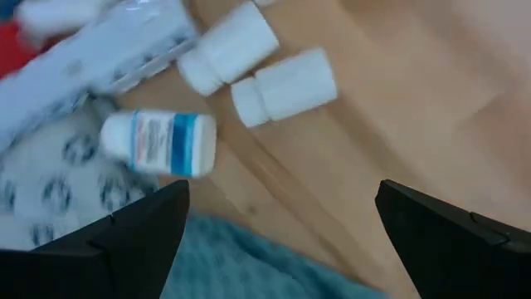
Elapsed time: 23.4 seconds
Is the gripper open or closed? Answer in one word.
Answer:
Open
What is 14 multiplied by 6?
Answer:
14 multiplied by 6 is 84.
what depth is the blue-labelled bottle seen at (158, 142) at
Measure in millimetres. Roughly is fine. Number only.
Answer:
203
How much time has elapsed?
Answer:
The elapsed time is 23.4 seconds.
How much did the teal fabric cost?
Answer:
The photo can't show what the teal fabric cost.
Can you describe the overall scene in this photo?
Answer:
A blurry view looks down on a light brown wooden surface between two black gripper fingers. Several small white bottle-like containers lie on it, one with a blue-and-white label. Teal fabric sits at the bottom, with a pale patterned cloth and other white and red items at the left.
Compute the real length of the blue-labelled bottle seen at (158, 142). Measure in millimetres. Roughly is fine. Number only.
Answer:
93
